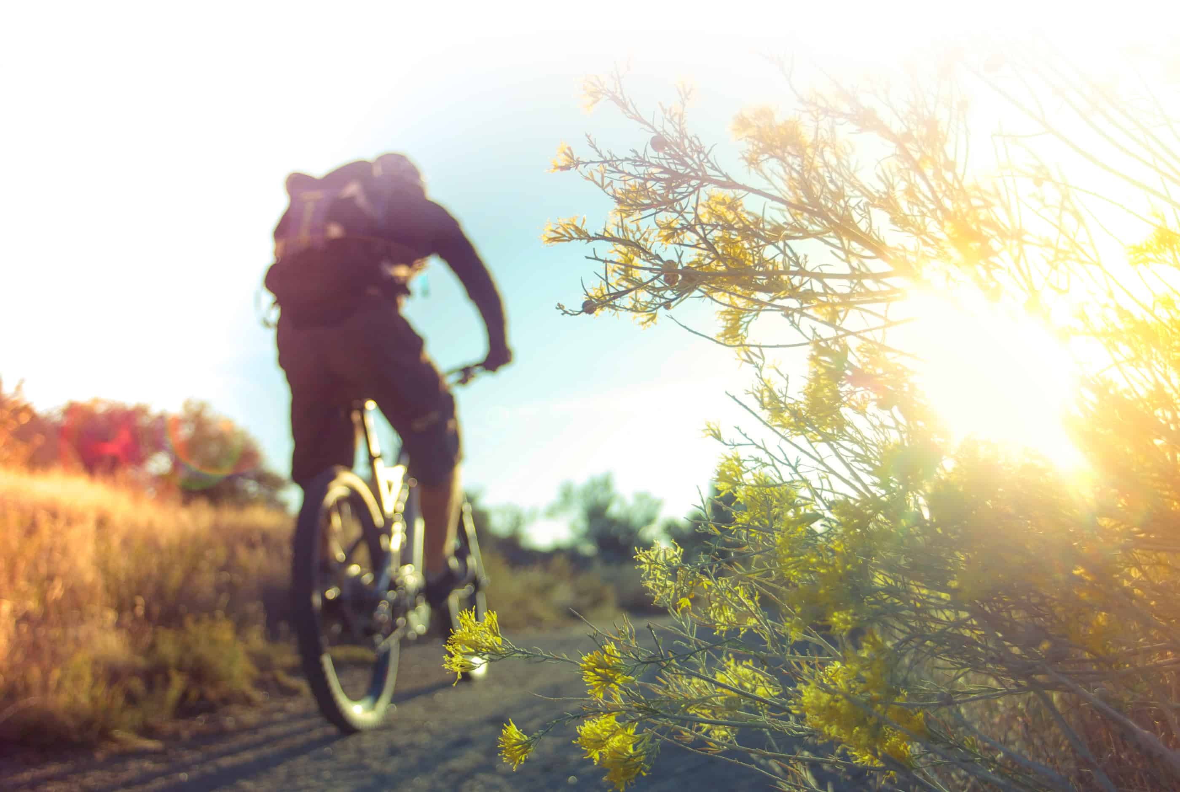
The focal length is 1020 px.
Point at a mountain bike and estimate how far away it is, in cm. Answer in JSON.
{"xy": [369, 581], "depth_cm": 287.2}
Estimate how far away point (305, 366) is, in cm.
279.6
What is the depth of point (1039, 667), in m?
1.43
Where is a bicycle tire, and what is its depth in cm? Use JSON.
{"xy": [313, 603], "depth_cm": 257.1}
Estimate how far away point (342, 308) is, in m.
2.75
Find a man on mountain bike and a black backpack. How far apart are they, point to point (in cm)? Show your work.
Man on mountain bike: at (376, 334), depth ≈ 275.2 cm
Black backpack: at (332, 241), depth ≈ 270.9 cm
Gap in the image plane ≈ 26.9 cm
Depth gap = 275.2 - 270.9 = 4.3 cm
Total distance = √(gap in the image plane² + depth gap²) = √(26.9² + 4.3²) = 27.2 cm
